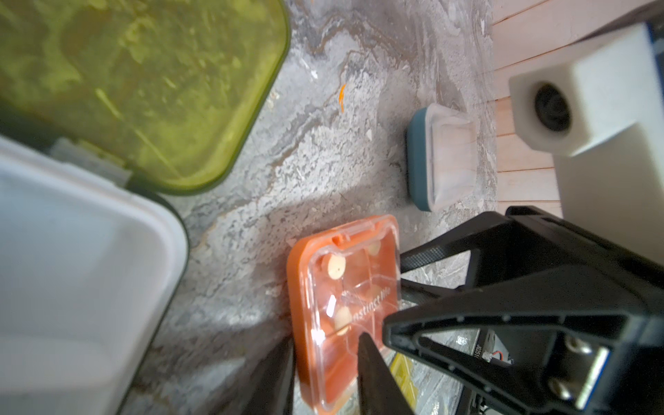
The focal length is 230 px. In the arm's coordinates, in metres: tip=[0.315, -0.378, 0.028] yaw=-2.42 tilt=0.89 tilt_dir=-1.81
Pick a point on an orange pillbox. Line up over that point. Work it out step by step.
Orange pillbox: pixel (344, 272)
Going straight down, the gripper lands at: (326, 343)
Error right in the picture ≈ 0.012 m
Error up in the picture ≈ 0.026 m
Picture right, in the arm's axes = (cos(yaw), sin(yaw)) = (cos(-2.42), sin(-2.42)) = (-0.751, -0.661)
Picture up, in the arm's axes = (-sin(yaw), cos(yaw)) = (0.661, -0.751)
Move = error right × picture right + error up × picture up = 0.012 × (-0.751, -0.661) + 0.026 × (0.661, -0.751) = (0.008, -0.027) m
Target = tip + move = (0.315, -0.378) + (0.008, -0.027) = (0.323, -0.405) m
Distance to move = √(0.008² + (-0.027)²) = 0.028 m
Lined up to begin with (within 0.02 m)? 0.028 ≥ 0.02, so no
